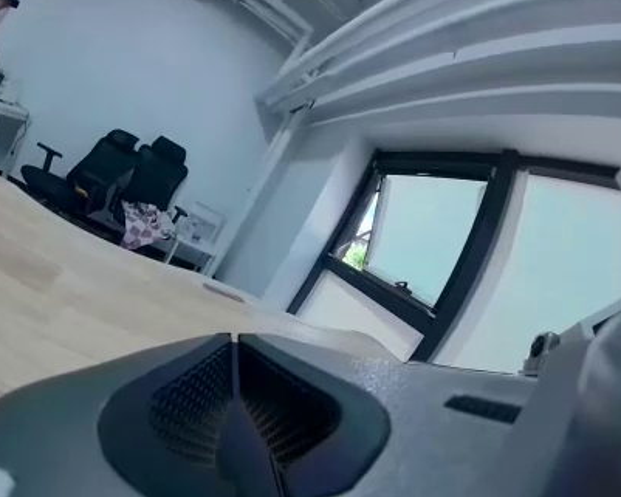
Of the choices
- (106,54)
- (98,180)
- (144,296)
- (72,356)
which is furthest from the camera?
(106,54)

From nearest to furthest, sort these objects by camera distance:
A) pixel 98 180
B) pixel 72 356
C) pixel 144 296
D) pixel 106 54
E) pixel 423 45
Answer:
pixel 72 356 → pixel 144 296 → pixel 423 45 → pixel 98 180 → pixel 106 54

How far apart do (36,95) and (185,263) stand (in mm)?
2349

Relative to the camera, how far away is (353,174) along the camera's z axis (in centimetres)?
168.9

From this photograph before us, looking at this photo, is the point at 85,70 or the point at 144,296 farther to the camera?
the point at 85,70

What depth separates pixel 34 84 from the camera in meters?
0.846

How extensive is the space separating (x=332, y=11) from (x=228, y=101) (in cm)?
145.3

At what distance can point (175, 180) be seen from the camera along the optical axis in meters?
1.881

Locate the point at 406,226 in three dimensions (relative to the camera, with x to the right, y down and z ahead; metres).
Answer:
(0.650, -0.136, 1.620)

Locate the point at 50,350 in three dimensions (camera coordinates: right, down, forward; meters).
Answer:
(-0.229, 0.109, 0.126)

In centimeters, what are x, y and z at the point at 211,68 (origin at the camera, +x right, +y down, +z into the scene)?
(-88.1, -180.7, 179.9)

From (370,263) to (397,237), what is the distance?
0.287m

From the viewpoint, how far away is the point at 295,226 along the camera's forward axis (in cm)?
167.9

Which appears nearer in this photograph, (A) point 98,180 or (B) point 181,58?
(A) point 98,180

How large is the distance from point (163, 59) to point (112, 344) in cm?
257.6

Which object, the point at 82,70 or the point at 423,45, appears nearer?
the point at 423,45

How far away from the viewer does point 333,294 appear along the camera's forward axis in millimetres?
1636

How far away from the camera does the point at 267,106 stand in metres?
2.244

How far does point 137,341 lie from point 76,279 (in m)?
0.138

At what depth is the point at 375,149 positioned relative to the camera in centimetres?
172.0

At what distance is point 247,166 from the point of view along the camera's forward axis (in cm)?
232.3

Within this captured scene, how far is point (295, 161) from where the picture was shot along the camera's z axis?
2114mm

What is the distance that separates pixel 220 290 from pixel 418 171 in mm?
1401
